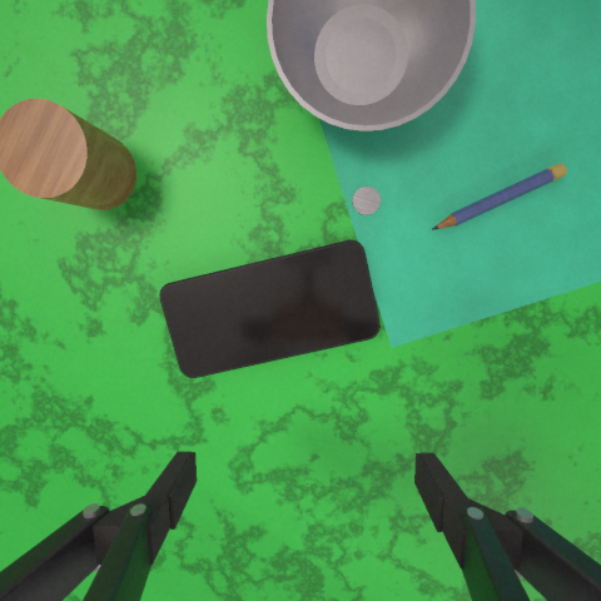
Question: Does the cylinder at (63,157) lie closer than 30 cm to the tips of the claw? (Y/N)
Answer: Y

Question: Tell me how the hand must move, in its own frame, to be at the phone at (271,309).
Answer: It needs 2.4 cm to the left, 4.6 cm up and 11.4 cm forward.

Question: How far does the coin at (366,200) sit to either side of the jaws?
Answer: 4.3 cm to the right, approximately.

Question: how far from the bowl at (369,55) are the gripper tips right now
Answer: I'd put it at 25.2 cm.

